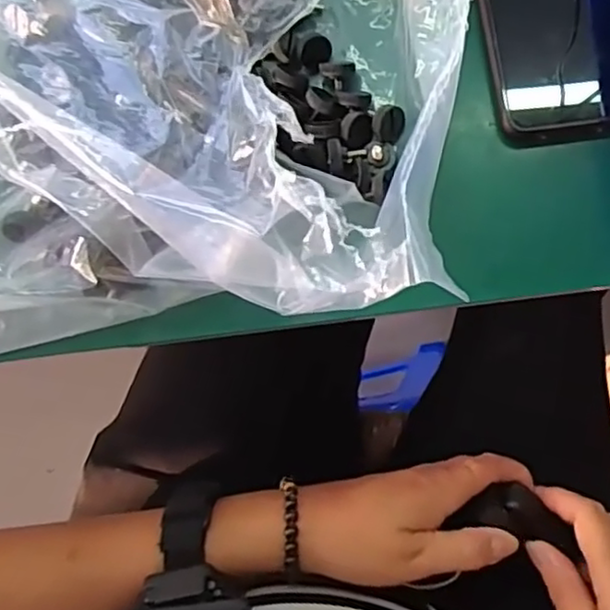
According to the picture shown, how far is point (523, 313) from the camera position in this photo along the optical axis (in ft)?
1.864

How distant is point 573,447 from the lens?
53.7 centimetres

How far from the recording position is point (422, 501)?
38.8 centimetres

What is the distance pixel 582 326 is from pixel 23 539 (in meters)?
0.427

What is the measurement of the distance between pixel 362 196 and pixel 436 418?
13.12 inches

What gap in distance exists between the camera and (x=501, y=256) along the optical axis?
28.3cm

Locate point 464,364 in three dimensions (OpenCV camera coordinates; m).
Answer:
(0.141, 0.047, 0.573)

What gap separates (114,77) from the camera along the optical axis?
0.793 ft

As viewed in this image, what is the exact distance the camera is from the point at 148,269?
27.6 centimetres

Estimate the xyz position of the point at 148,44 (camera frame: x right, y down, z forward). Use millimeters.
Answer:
(-58, -101, 251)

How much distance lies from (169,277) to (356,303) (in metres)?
0.081

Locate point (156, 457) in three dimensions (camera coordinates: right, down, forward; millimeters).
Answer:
(-94, 96, 481)

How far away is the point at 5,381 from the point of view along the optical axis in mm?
1552

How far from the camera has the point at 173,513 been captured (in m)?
0.386

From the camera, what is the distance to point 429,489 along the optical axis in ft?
1.288

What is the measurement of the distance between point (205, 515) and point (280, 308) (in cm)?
18.3
